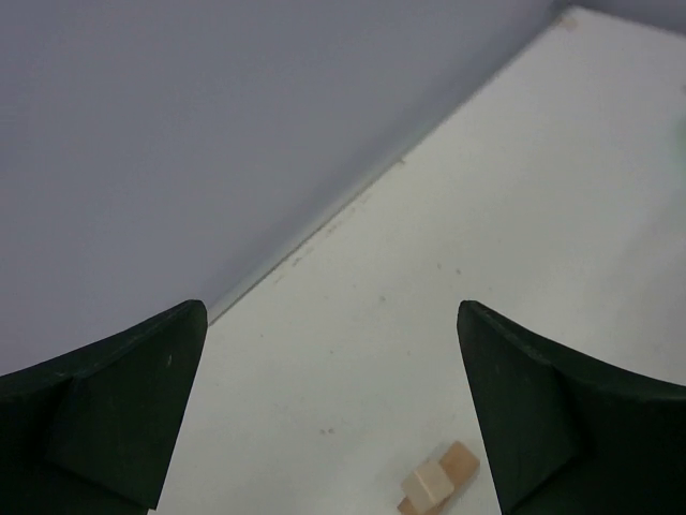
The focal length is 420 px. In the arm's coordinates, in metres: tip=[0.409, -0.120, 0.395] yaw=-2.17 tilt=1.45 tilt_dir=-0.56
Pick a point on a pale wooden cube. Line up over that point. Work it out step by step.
Pale wooden cube: pixel (427, 487)
Going straight down, the gripper lands at: (431, 468)
Error right in the picture ≈ -0.007 m
Error up in the picture ≈ -0.016 m
Picture right, in the arm's axes = (cos(yaw), sin(yaw)) = (cos(-2.17), sin(-2.17)) = (-0.564, -0.826)
Picture up, in the arm's axes = (-sin(yaw), cos(yaw)) = (0.826, -0.564)
Move = error right × picture right + error up × picture up = -0.007 × (-0.564, -0.826) + (-0.016) × (0.826, -0.564) = (-0.009, 0.015) m
Target = tip + move = (0.409, -0.120) + (-0.009, 0.015) = (0.400, -0.105) m
Length of the move = √((-0.009)² + 0.015²) = 0.017 m
Lined up already (within 0.02 m)? 0.017 < 0.02, so yes
